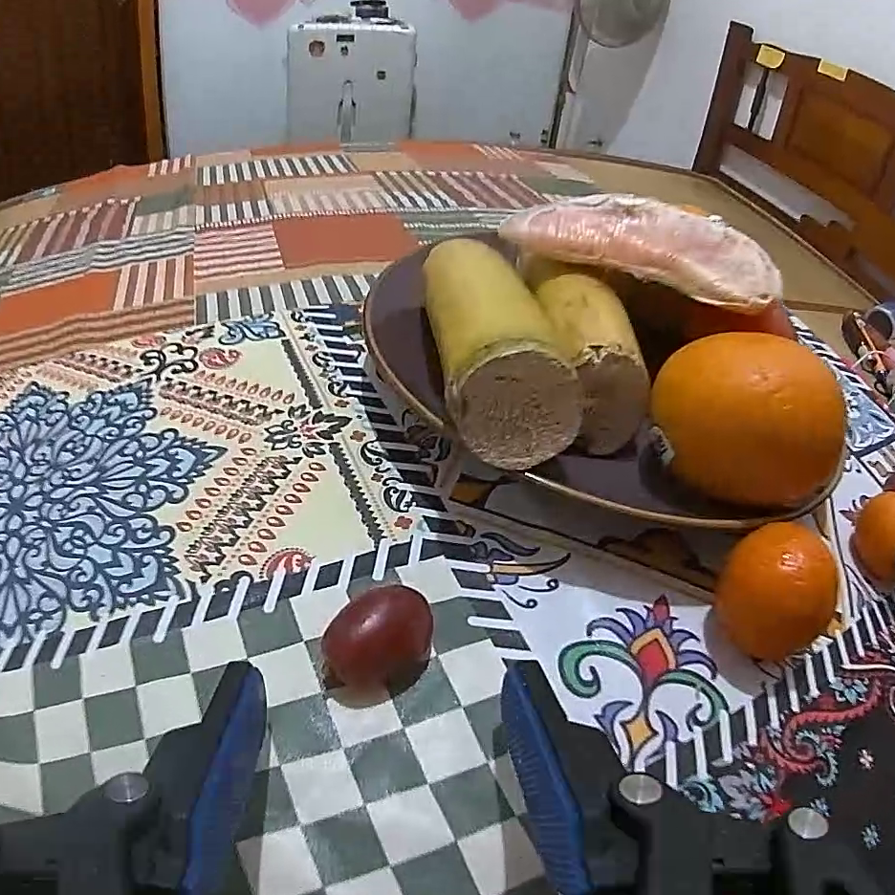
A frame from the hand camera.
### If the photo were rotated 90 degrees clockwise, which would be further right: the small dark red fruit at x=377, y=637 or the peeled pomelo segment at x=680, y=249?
the peeled pomelo segment

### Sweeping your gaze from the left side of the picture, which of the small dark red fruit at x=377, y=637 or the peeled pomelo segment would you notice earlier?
the small dark red fruit

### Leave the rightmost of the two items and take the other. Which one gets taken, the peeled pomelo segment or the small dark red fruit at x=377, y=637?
the small dark red fruit

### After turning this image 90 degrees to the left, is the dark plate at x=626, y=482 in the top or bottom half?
top

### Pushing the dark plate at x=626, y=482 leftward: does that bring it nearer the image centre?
yes

